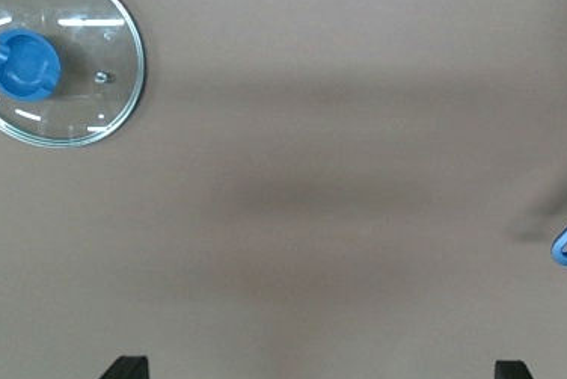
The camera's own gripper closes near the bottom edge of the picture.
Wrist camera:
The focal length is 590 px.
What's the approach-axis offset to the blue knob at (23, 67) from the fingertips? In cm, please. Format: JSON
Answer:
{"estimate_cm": 33.5}
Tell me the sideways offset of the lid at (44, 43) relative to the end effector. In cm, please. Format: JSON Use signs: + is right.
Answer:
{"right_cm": -25.2}
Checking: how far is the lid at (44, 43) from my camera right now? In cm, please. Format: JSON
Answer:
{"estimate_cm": 47.9}
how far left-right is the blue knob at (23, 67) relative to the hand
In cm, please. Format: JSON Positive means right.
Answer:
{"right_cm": -27.6}
